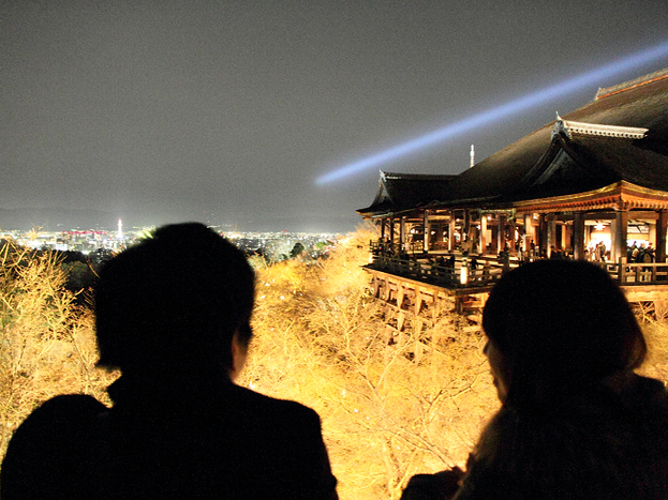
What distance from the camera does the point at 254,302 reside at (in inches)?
41.6

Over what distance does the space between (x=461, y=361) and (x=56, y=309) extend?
13.0 m

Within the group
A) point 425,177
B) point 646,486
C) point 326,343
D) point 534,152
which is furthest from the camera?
point 425,177

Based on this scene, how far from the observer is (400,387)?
1174 cm

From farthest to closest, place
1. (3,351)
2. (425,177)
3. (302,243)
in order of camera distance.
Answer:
(302,243), (425,177), (3,351)

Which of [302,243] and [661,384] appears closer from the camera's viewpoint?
[661,384]

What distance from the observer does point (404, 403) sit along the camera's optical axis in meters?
11.4

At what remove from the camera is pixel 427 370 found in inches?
445

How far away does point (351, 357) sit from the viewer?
1094 centimetres

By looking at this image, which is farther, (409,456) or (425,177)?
(425,177)

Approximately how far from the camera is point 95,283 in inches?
36.4

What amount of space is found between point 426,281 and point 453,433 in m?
4.47

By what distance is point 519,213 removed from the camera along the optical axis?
41.9 feet

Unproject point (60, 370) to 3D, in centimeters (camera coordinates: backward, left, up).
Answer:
(-1057, 816, -362)

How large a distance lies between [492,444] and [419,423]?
10128 mm

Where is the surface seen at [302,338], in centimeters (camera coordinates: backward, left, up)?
(-1414, 124, -356)

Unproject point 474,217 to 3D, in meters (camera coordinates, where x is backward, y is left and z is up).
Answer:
(-19.61, -7.79, 1.77)

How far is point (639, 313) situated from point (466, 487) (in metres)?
11.5

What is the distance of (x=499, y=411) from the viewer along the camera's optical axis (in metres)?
0.96

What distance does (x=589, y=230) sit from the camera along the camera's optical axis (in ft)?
50.7

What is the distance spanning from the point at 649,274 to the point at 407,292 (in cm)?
725

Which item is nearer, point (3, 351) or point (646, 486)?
point (646, 486)

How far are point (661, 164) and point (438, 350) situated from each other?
31.1 feet
